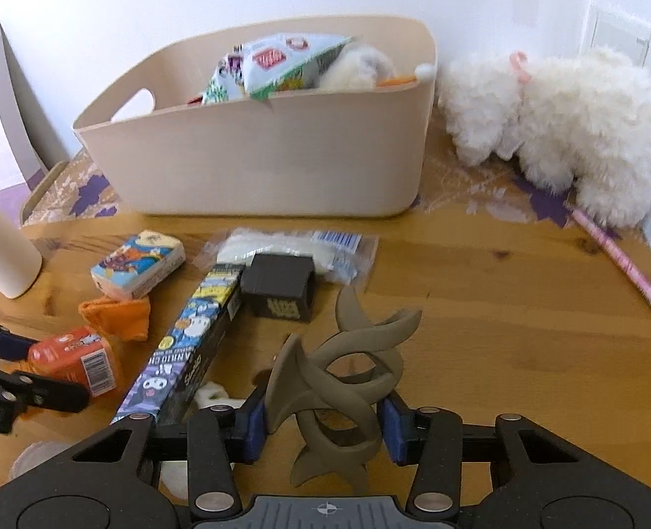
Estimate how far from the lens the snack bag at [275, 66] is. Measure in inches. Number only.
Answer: 8
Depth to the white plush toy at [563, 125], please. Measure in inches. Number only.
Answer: 10
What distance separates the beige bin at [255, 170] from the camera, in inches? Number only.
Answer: 10
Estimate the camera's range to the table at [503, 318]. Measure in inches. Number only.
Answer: 9
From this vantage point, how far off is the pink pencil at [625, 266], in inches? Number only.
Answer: 9
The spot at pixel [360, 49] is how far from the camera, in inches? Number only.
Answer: 9
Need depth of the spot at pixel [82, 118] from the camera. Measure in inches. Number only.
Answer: 10
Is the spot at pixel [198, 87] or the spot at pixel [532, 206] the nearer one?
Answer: spot at pixel [532, 206]
